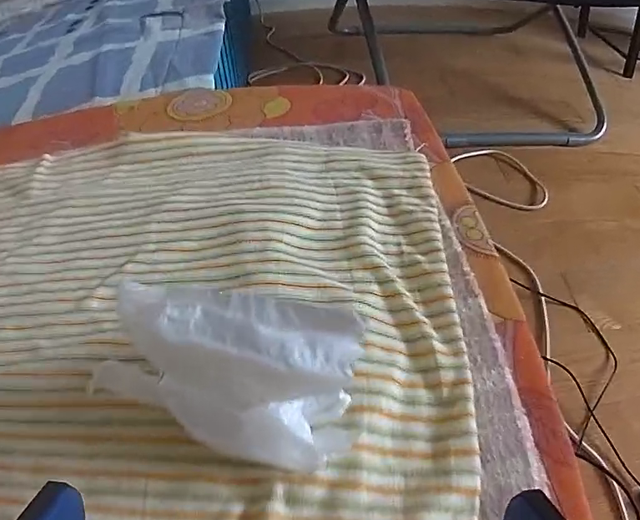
Is the spot at pixel (98,510) more distant from the camera than 20 inches? Yes or no?

No

Is the spot at pixel (410,300) more distant from the camera than 20 inches? Yes or no?

No

Is the spot at pixel (149,87) more distant from the camera than 12 inches? Yes or no?

Yes

